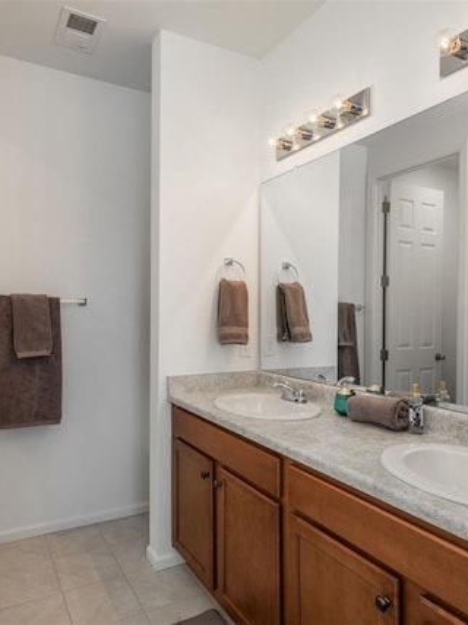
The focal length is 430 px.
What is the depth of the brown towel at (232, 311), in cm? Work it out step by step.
Edge pixels: (232, 279), (232, 344)
Physical size ≈ 32.9 cm
Size in the image = 344 − 279 = 65 px
Distance = focal length × physical size ÷ size in the image = 430 × 32.9 ÷ 65 = 217.6 cm
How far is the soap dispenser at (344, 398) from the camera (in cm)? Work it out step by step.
Edge pixels: (349, 376), (340, 415)
Physical size ≈ 16.0 cm
Size in the image = √((349 − 340)² + (415 − 376)²) = 40 px
Distance = focal length × physical size ÷ size in the image = 430 × 16.0 ÷ 40 = 172.0 cm
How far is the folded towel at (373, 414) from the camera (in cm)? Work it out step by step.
Edge pixels: (346, 408), (408, 415)
Physical size ≈ 21.5 cm
Size in the image = √((408 − 346)² + (415 − 408)²) = 62 px
Distance = focal length × physical size ÷ size in the image = 430 × 21.5 ÷ 62 = 149.1 cm
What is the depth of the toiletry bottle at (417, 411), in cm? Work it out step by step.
Edge pixels: (416, 383), (416, 433)
Physical size ≈ 16.8 cm
Size in the image = 433 − 383 = 50 px
Distance = focal length × physical size ÷ size in the image = 430 × 16.8 ÷ 50 = 144.5 cm
